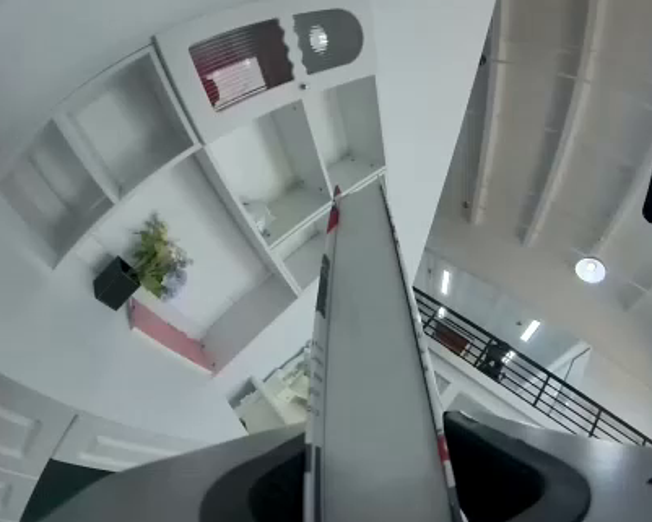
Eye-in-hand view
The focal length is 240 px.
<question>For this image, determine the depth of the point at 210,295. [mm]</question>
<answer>318 millimeters</answer>
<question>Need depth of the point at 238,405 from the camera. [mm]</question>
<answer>345 millimeters</answer>
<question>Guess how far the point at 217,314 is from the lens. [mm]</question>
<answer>323 millimeters</answer>
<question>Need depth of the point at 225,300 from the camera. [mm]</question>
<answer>323 millimeters</answer>
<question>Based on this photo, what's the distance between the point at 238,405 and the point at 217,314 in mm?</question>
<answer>150 millimeters</answer>
